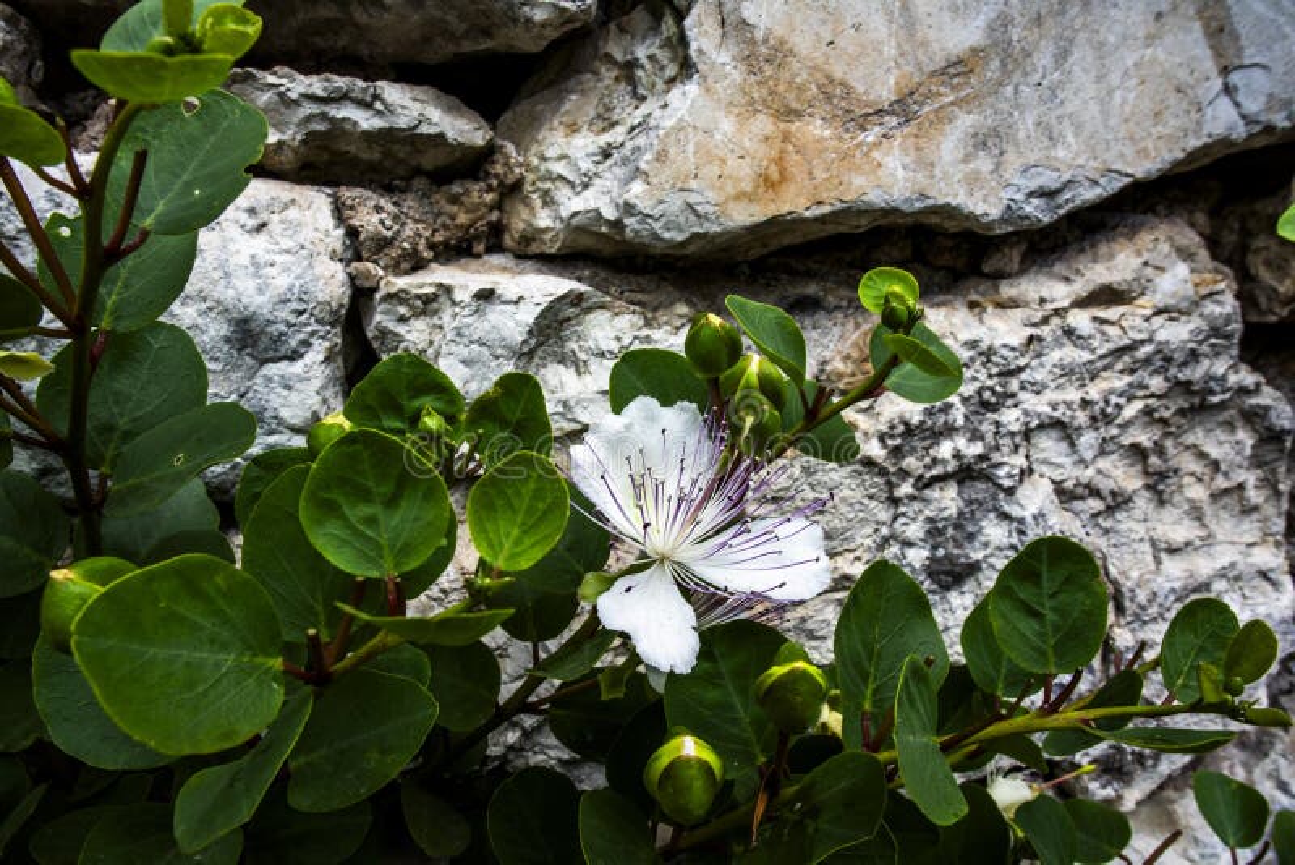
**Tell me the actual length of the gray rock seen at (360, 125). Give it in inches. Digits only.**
3.4

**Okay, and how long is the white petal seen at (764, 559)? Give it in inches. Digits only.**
1.5

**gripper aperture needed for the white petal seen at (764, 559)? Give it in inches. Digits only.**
0.7

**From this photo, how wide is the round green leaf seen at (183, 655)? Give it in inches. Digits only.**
1.7

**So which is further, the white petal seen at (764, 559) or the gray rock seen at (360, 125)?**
gray rock

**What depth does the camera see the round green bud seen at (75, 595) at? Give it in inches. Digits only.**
11.7

